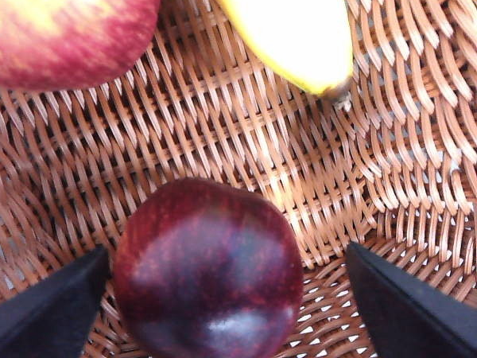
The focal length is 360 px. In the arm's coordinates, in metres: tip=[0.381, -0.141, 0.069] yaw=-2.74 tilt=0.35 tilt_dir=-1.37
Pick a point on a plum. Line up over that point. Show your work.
Plum: at (207, 271)
Where the gripper would land: (231, 254)
Gap right in the picture ≈ -0.009 m
Gap up in the picture ≈ 0.003 m
Picture right, in the arm's axes = (cos(yaw), sin(yaw)) = (cos(-2.74), sin(-2.74)) = (-0.920, -0.391)
Picture up, in the arm's axes = (-sin(yaw), cos(yaw)) = (0.391, -0.920)
Move = gap right · picture right + gap up · picture up = -0.009 · (-0.920, -0.391) + 0.003 · (0.391, -0.920) = (0.009, 0.001) m
New position = tip + move = (0.381, -0.141) + (0.009, 0.001) = (0.390, -0.140) m
Length of the move = √(0.009² + 0.001²) = 0.009 m
Lined up before the move (within 0.02 m)? 0.009 < 0.02, so yes
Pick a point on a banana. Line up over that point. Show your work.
Banana: at (293, 24)
Where the gripper would land: (231, 254)
Gap right in the picture ≈ 0.018 m
Gap up in the picture ≈ 0.074 m
Picture right, in the arm's axes = (cos(yaw), sin(yaw)) = (cos(-2.74), sin(-2.74)) = (-0.920, -0.391)
Picture up, in the arm's axes = (-sin(yaw), cos(yaw)) = (0.391, -0.920)
Move = gap right · picture right + gap up · picture up = 0.018 · (-0.920, -0.391) + 0.074 · (0.391, -0.920) = (0.012, -0.075) m
New position = tip + move = (0.381, -0.141) + (0.012, -0.075) = (0.393, -0.216) m
Length of the move = √(0.012² + (-0.075)²) = 0.076 m
Lined up before the move (within 0.02 m)? 0.076 ≥ 0.02, so no
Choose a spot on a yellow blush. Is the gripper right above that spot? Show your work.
Yellow blush: at (56, 28)
Where the gripper would land: (231, 254)
Gap right in the picture ≈ -0.045 m
Gap up in the picture ≈ 0.064 m
Picture right, in the arm's axes = (cos(yaw), sin(yaw)) = (cos(-2.74), sin(-2.74)) = (-0.920, -0.391)
Picture up, in the arm's axes = (-sin(yaw), cos(yaw)) = (0.391, -0.920)
Move = gap right · picture right + gap up · picture up = -0.045 · (-0.920, -0.391) + 0.064 · (0.391, -0.920) = (0.066, -0.041) m
New position = tip + move = (0.381, -0.141) + (0.066, -0.041) = (0.447, -0.182) m
Length of the move = √(0.066² + (-0.041)²) = 0.078 m
Lined up (within 0.02 m)? 0.078 ≥ 0.02, so no
